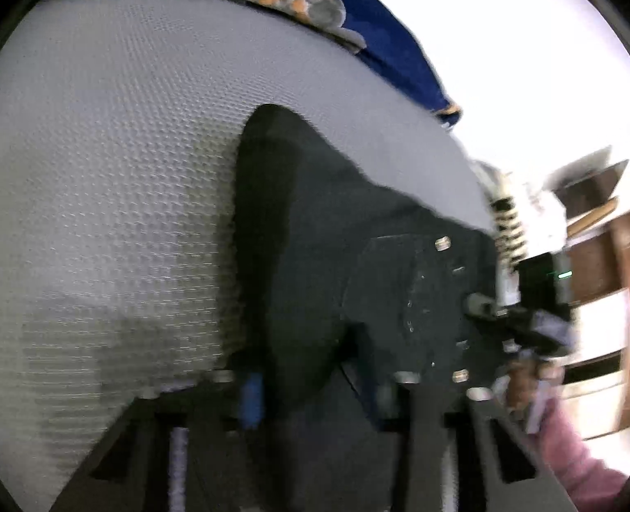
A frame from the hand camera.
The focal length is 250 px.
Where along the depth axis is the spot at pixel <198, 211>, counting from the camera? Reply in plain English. From where the picture was taken, the spot at pixel <198, 211> is about 12.0 centimeters away.
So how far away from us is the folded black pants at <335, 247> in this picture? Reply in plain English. The camera is separated from the folded black pants at <335, 247> by 12.7 centimeters.
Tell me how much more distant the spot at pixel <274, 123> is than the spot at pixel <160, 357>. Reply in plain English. The extra depth of the spot at pixel <274, 123> over the spot at pixel <160, 357> is 3.9 centimeters.
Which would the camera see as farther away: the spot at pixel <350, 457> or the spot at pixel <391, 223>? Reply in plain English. Between the spot at pixel <350, 457> and the spot at pixel <391, 223>, the object deeper in the scene is the spot at pixel <391, 223>.
